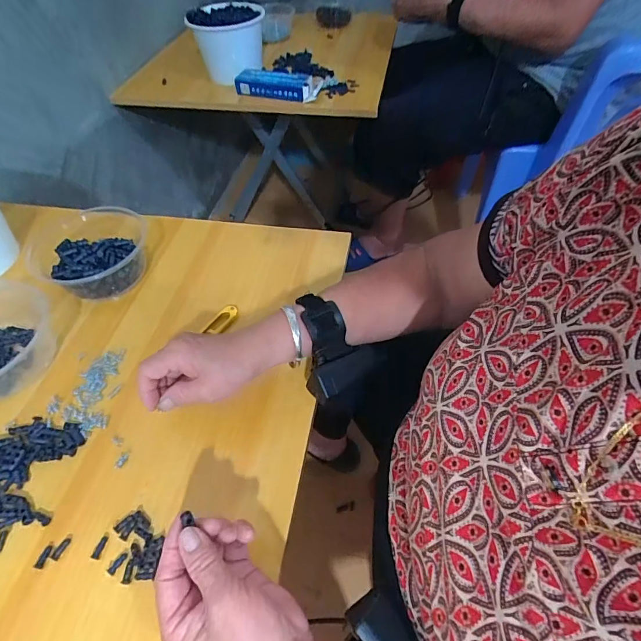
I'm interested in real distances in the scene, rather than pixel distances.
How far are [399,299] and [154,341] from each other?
26.7 cm

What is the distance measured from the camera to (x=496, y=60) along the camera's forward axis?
695 millimetres

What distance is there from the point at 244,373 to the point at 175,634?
0.18 m

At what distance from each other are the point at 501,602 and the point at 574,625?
0.04 m

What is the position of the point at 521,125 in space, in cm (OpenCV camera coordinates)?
(34.6, -33.6, 69.5)

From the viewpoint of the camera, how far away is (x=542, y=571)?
176 millimetres

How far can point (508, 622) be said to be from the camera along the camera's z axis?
0.18m

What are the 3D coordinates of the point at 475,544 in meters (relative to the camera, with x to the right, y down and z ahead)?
(0.082, 0.119, 0.214)

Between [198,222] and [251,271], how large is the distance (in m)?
0.12

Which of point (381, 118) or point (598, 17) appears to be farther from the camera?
point (381, 118)

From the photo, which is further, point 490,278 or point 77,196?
point 77,196

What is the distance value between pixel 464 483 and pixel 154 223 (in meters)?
0.50

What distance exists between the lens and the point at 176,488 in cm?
34.9

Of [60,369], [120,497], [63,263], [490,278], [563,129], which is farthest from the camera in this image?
[563,129]

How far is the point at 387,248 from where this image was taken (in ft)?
3.55

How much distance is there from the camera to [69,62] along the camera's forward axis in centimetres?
68.7

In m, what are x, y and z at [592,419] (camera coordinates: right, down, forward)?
(0.116, 0.042, 0.172)

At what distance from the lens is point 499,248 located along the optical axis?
285 millimetres

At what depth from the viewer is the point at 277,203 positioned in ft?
4.31

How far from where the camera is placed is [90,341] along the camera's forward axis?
1.458 feet

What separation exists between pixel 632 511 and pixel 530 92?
0.70 meters

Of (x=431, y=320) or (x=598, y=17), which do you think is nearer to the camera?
(x=431, y=320)

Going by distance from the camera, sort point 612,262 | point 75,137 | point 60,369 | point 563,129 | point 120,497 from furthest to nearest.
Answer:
point 75,137, point 563,129, point 60,369, point 120,497, point 612,262
